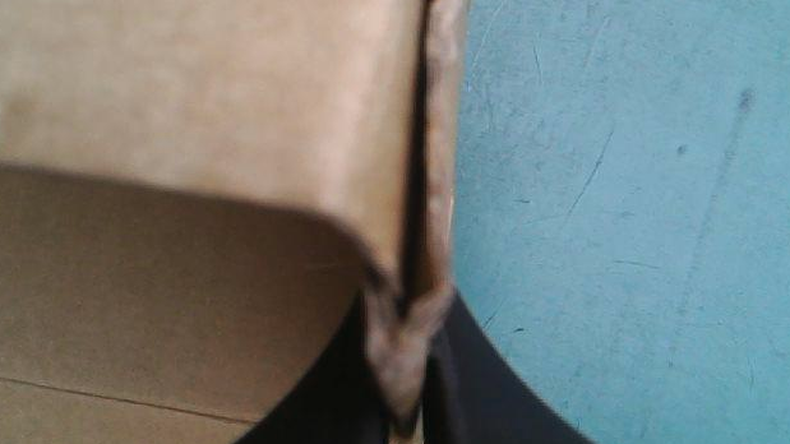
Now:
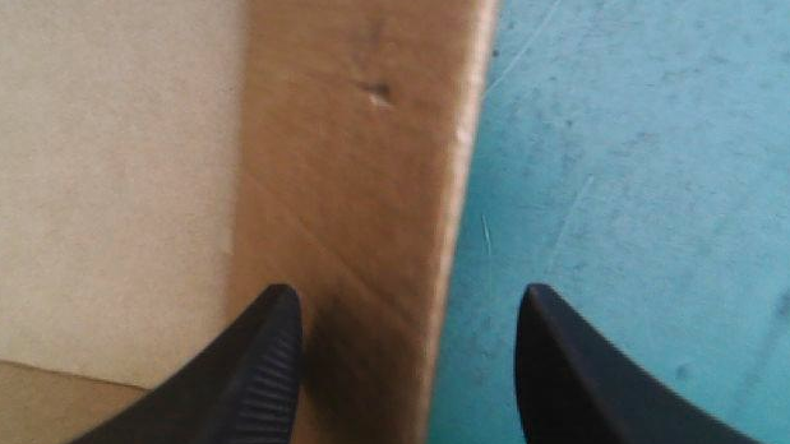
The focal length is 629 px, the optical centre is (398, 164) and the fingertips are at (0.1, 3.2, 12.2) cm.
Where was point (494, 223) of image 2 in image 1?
[543, 53]
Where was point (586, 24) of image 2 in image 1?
out of view
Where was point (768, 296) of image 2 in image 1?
[732, 94]
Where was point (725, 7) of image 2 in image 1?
out of view
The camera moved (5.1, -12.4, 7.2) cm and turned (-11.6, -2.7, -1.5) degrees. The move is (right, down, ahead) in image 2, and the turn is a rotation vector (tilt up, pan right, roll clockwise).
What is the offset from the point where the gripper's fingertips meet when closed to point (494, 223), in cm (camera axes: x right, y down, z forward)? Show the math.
In image 1: (543, 53)
Lens distortion: small
Corrected for the turn = (543, 53) rotated by (11.6, 2.7, 1.5) degrees = (589, -83)
Disparity in y = -83 - 223 = -306 px
Pixels from centre = -83 - 164 = -247 px
Depth = (focal length * move down - pixels from centre * move ahead) / disparity = (629 * (-12.4) - (-247) * 7.2) / (-306) = (-7799.6 - (-1778.4)) / (-306) = -6021.2 / (-306) = 19.7 cm
Right of the camera = (x - centre x) * depth / focal length = (494 - 398) * 19.7 / 629 = 3.0 cm
Down from the camera = (y - centre y) * depth / focal length = (223 - 164) * 19.7 / 629 = 1.8 cm
Offset = (right, down, depth) - fingertips = (3.0, 1.8, 19.7) - (0.1, 3.2, 12.2) = (2.9, -1.4, 7.5) cm
If I closed now, would that point be between the fingertips? no
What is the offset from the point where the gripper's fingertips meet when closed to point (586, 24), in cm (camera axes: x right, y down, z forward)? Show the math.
In image 1: out of view, so can't triangulate
Estimated depth: about 18.7 cm
Right of the camera = (x - centre x) * depth / focal length = (586 - 398) * 18.7 / 629 = 5.6 cm
Down from the camera = (y - centre y) * depth / focal length = (24 - 164) * 18.7 / 629 = -4.2 cm
Offset = (right, down, depth) - fingertips = (5.6, -4.2, 18.7) - (0.1, 3.2, 12.2) = (5.5, -7.4, 6.5) cm
If I closed now, would that point be between the fingertips? no
